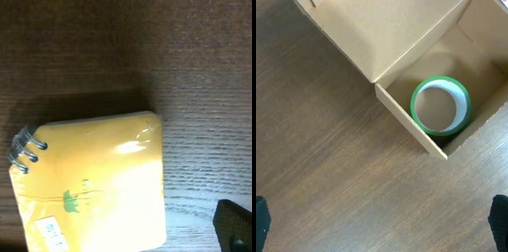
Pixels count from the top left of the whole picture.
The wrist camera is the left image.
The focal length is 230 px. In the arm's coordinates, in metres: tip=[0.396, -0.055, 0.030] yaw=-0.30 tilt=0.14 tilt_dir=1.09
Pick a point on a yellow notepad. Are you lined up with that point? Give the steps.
Yellow notepad: at (94, 183)
Going straight down, the gripper lands at: (106, 185)
Gap right in the image ≈ -0.006 m
Gap up in the image ≈ 0.001 m
Image right, in the arm's axes = (cos(yaw), sin(yaw)) = (cos(-0.30), sin(-0.30)) = (0.955, -0.296)
Image up, in the arm's axes = (-sin(yaw), cos(yaw)) = (0.296, 0.955)
Move = gap right × image right + gap up × image up = -0.006 × (0.955, -0.296) + 0.001 × (0.296, 0.955) = (-0.005, 0.003) m
Goal = tip + move = (0.396, -0.055) + (-0.005, 0.003) = (0.391, -0.052) m
Length of the move = √((-0.005)² + 0.003²) = 0.006 m
Lined up (within 0.02 m)? 0.006 < 0.02, so yes
